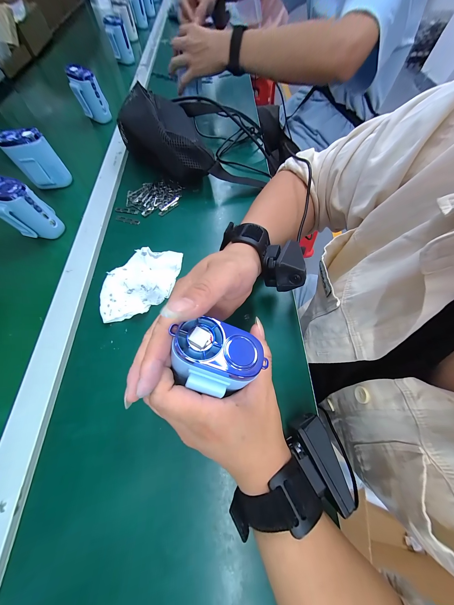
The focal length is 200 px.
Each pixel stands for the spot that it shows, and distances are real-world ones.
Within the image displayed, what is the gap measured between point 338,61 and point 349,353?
0.480 m

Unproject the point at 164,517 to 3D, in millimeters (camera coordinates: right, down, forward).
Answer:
(-58, 201, 187)

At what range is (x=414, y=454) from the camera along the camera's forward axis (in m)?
0.147

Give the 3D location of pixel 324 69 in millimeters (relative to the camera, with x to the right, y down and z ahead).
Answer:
(167, -400, 343)

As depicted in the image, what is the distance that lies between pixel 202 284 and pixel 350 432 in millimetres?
228

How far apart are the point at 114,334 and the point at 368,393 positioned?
0.957 ft

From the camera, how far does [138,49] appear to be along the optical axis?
72.7 cm

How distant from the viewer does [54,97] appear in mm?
746

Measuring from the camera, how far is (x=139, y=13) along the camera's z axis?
779 millimetres

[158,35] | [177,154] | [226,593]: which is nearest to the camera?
[226,593]

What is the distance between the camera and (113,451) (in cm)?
21.0

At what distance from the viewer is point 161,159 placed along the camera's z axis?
1.185 feet

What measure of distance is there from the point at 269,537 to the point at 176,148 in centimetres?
46.5

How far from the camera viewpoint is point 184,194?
1.228 feet

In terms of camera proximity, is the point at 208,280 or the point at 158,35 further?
the point at 158,35

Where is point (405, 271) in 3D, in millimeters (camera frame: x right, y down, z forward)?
(142, -24, 159)

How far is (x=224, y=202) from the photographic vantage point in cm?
37.3

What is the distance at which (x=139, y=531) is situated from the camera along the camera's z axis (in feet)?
0.594

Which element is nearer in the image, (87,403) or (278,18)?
(87,403)

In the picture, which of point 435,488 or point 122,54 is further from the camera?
point 122,54

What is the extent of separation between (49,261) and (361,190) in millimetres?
950

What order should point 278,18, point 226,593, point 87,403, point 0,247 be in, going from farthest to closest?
point 278,18 → point 0,247 → point 87,403 → point 226,593

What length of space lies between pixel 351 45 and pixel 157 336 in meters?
0.539
